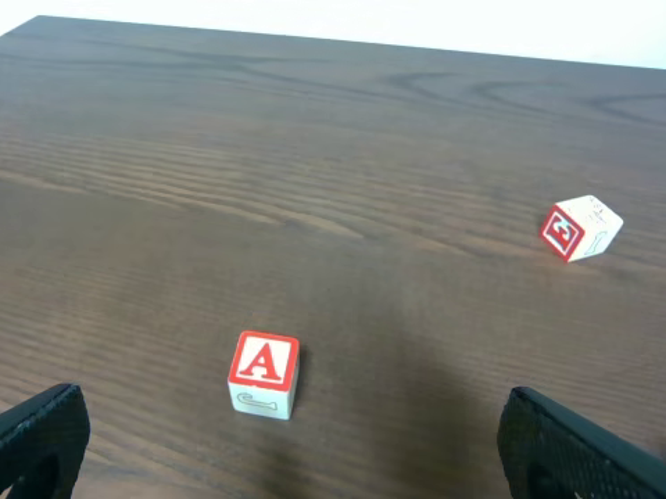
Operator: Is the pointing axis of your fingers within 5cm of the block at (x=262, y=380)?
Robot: No.
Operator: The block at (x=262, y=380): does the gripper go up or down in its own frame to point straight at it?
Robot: Down.
